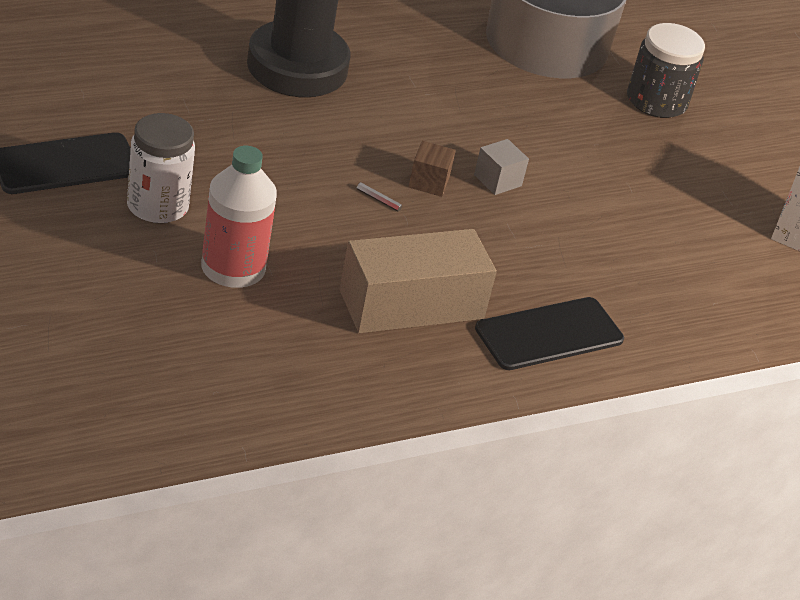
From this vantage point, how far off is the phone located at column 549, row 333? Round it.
1.9 metres
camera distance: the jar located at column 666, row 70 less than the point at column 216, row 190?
no
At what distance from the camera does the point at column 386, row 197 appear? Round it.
2.0 metres
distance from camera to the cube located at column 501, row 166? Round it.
2.0 metres
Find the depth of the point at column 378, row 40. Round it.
2.2 metres
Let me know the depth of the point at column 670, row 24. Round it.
2.2 metres
